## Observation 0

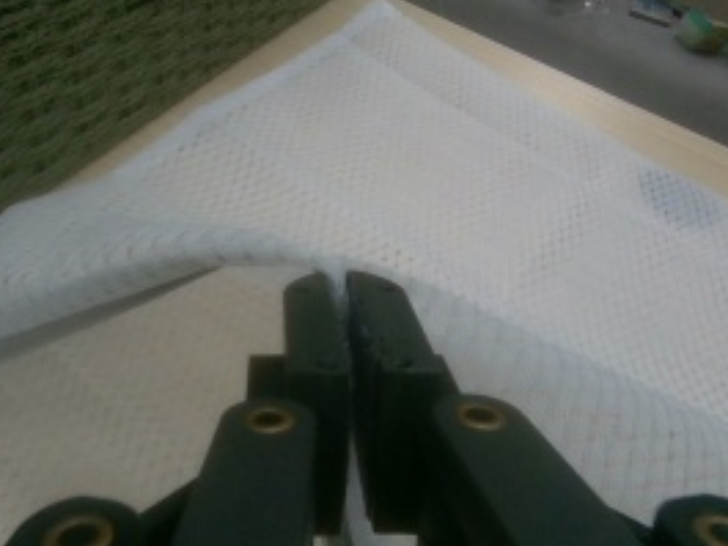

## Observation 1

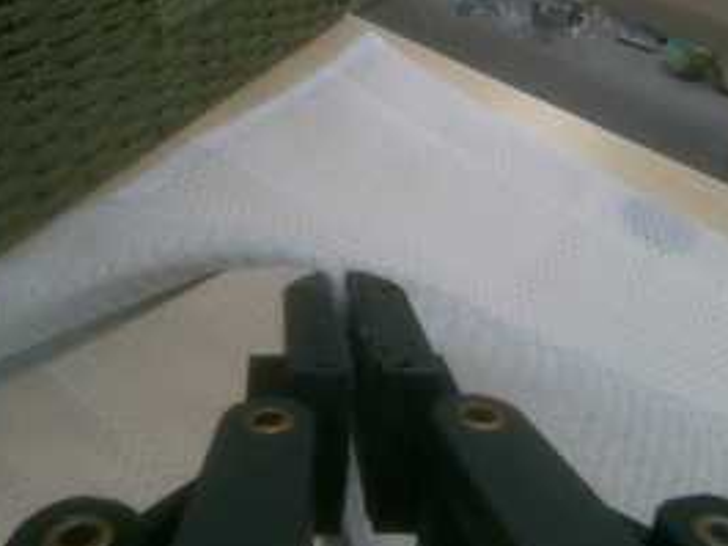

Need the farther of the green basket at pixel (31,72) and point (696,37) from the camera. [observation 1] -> point (696,37)
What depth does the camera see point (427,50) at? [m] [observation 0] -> ~0.430 m
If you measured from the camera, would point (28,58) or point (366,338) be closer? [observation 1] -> point (366,338)
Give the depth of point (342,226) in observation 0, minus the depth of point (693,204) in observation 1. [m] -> -0.114 m
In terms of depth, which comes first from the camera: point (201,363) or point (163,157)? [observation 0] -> point (201,363)
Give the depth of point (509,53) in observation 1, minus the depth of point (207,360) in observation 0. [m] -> 1.599 m
